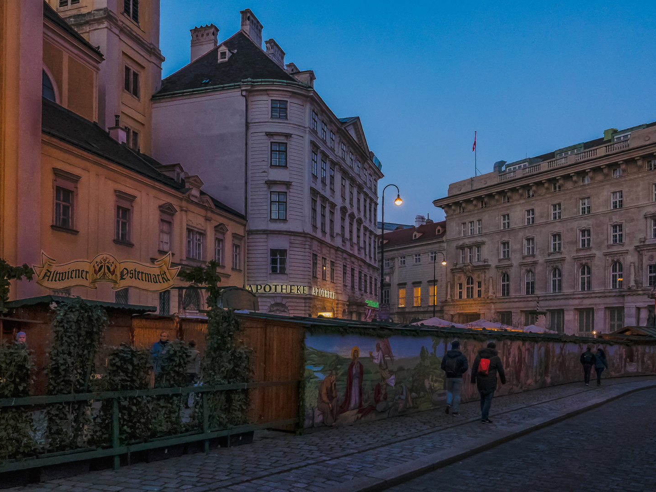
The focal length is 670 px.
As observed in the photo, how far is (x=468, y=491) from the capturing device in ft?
28.5

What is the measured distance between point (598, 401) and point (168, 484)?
55.9 feet

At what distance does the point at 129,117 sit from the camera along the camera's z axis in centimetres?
4209

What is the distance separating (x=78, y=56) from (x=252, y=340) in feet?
85.7

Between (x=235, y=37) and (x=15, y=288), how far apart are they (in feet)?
115

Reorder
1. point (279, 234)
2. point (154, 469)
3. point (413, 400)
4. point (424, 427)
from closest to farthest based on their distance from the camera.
1. point (154, 469)
2. point (424, 427)
3. point (413, 400)
4. point (279, 234)

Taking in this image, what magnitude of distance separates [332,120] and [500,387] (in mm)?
31965

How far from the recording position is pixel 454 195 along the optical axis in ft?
256

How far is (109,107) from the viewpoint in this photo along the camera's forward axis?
39.1m

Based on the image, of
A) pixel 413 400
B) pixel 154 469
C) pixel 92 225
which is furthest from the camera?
pixel 92 225

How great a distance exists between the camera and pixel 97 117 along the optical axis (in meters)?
37.4

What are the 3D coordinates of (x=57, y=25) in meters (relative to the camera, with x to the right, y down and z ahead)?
(-12.97, -10.60, 31.58)

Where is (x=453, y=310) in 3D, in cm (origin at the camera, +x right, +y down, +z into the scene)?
(1421, 725, 7725)

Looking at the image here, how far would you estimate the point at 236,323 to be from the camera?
11667mm

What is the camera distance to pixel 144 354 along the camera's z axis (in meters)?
9.43

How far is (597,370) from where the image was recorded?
3041 centimetres

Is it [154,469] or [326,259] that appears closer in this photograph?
[154,469]

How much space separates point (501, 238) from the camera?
72871 millimetres

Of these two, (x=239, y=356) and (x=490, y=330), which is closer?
(x=239, y=356)

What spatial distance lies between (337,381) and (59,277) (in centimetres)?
803

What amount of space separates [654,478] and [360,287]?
50645 millimetres

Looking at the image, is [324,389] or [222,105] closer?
[324,389]

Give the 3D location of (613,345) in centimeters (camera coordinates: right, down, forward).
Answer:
(1508, 527, 3664)
